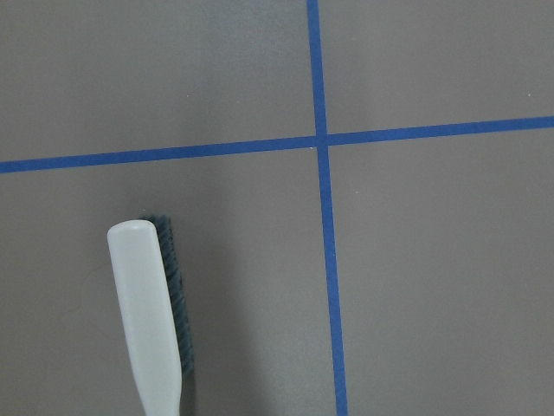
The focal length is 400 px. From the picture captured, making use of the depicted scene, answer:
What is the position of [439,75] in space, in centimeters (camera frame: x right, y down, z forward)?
(14.3, -11.6, 35.5)

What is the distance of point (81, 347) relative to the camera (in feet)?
1.191

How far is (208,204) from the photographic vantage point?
35.9cm

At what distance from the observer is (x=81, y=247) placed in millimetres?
361

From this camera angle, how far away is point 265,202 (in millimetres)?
359

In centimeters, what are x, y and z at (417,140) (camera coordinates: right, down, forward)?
(12.4, -5.9, 35.7)

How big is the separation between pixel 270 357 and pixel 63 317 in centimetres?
19.1

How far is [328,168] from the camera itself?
14.10 inches

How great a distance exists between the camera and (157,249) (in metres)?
0.311

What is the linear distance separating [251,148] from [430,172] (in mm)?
161

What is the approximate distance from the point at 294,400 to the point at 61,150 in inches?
12.15

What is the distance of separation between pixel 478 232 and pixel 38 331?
0.407 m

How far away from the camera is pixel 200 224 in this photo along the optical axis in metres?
0.360

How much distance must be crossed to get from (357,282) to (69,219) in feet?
0.871

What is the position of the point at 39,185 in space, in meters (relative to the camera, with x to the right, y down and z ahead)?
(-0.214, -0.019, 0.359)

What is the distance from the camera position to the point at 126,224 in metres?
0.308

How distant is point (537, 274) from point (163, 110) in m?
0.367

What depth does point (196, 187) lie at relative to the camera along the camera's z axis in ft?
1.178
